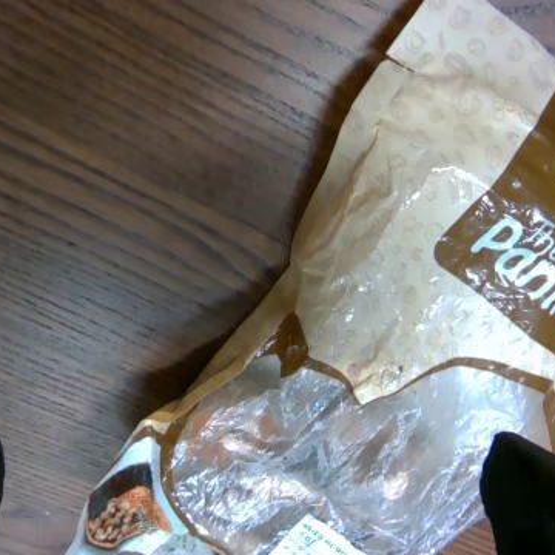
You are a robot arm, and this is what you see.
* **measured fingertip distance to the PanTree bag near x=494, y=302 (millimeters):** 97
